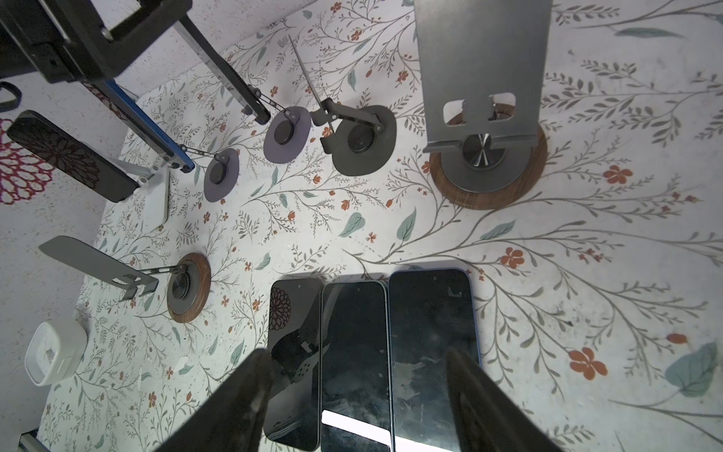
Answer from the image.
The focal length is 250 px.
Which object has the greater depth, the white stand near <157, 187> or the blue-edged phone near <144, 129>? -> the white stand
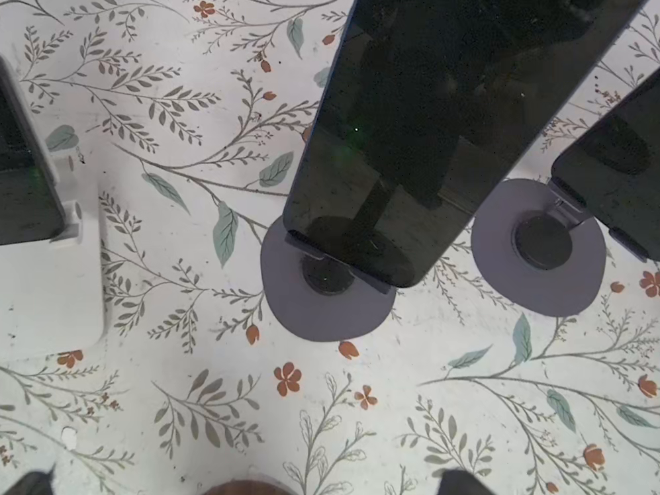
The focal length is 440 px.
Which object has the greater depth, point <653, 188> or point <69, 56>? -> point <69, 56>
